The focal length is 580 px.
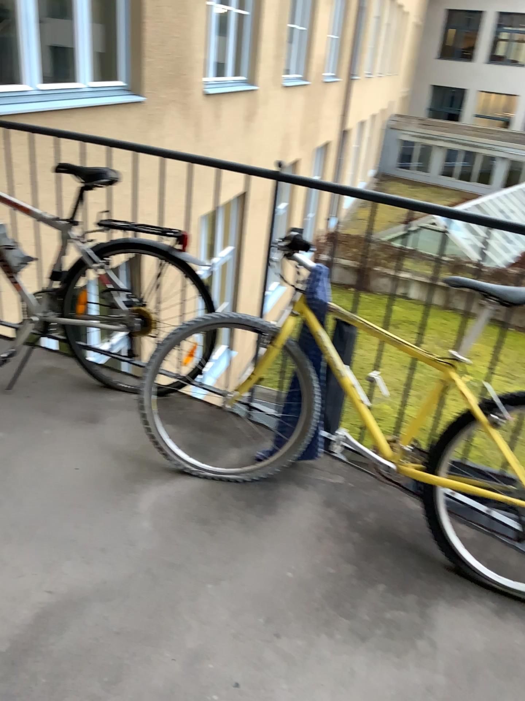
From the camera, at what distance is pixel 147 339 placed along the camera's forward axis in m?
2.45

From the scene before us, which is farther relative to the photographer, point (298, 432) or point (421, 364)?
point (298, 432)

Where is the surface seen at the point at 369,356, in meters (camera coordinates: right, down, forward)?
(0.35, 0.04, 1.88)

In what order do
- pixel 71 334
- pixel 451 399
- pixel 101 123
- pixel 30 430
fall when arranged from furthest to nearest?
1. pixel 101 123
2. pixel 71 334
3. pixel 30 430
4. pixel 451 399

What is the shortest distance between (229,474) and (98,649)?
75 centimetres

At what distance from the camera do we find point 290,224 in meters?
2.10

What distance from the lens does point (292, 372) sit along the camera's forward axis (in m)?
2.07

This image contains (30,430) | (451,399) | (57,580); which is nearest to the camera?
(57,580)

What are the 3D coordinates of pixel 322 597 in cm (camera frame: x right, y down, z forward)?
(18, 73, 168)

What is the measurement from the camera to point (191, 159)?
2207 millimetres

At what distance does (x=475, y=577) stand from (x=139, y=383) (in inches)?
50.5

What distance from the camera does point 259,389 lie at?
207cm

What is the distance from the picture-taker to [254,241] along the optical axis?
225 centimetres

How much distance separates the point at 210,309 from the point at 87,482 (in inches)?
29.6

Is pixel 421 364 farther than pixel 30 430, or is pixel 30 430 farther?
pixel 30 430

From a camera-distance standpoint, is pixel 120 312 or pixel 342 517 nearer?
pixel 342 517

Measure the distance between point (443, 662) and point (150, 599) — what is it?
2.63 ft

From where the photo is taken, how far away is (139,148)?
2287 mm

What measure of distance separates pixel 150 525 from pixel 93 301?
3.44 ft

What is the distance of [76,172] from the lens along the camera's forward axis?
7.38 feet

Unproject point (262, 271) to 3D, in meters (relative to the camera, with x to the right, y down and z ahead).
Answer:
(0.00, -0.27, 2.21)

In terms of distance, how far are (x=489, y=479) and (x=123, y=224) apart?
1.68 m

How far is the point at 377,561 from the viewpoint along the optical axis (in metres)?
1.82
